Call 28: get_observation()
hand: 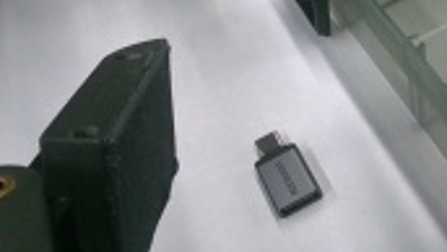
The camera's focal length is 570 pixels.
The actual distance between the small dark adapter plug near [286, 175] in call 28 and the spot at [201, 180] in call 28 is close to 0.031 m.
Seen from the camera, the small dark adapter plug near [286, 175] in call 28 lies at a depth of 0.166 m.
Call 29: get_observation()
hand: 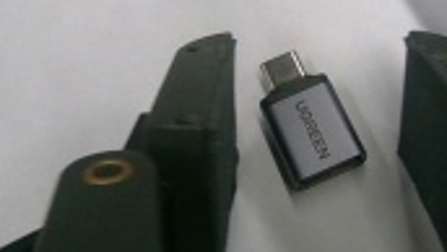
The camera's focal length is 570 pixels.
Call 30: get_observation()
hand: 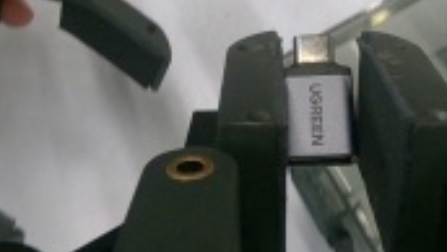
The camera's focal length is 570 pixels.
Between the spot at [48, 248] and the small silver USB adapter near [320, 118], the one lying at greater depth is the spot at [48, 248].
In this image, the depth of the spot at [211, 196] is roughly 0.065 m.
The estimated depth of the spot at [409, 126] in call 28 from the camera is 0.169 m.
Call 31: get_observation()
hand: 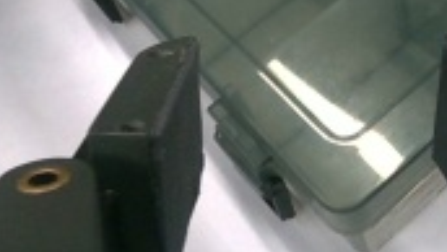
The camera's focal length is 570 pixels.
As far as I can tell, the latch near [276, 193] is 0.160 m from the camera.
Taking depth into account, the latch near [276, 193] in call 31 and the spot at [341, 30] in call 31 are 0.050 m apart.
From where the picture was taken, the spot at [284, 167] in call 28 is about 0.168 m away.
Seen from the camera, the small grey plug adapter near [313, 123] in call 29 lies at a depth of 0.103 m.
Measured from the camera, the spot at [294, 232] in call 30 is 0.186 m away.
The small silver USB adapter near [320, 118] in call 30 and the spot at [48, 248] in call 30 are 0.151 m apart.
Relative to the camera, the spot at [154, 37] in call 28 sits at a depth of 0.223 m.
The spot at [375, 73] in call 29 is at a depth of 0.111 m.
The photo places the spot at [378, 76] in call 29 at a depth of 0.111 m.
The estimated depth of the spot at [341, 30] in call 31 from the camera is 0.158 m.
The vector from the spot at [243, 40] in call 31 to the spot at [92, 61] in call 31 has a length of 0.100 m.
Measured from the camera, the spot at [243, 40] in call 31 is 0.158 m away.
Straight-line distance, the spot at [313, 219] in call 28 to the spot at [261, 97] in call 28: 0.048 m.
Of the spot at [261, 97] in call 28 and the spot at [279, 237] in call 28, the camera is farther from the spot at [261, 97] in call 28.
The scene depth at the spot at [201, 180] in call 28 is 0.184 m.
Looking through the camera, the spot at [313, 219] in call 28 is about 0.165 m away.
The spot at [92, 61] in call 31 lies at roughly 0.238 m from the camera.
